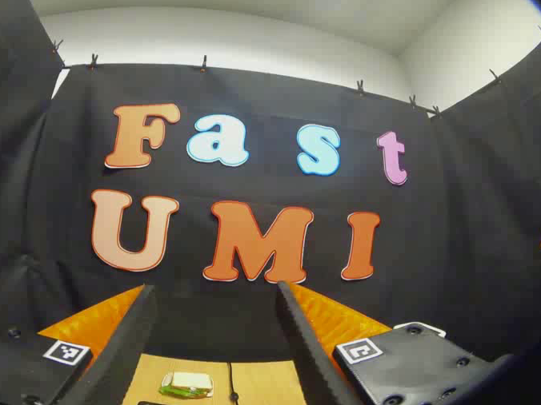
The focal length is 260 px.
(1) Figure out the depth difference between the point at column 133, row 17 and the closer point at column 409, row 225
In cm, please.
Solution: Around 44.0 cm, I think.
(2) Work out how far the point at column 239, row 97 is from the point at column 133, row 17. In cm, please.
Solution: Just about 172.1 cm.
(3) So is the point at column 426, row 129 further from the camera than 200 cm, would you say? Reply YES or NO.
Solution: NO
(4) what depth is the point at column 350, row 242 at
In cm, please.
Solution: 87.3 cm, roughly.
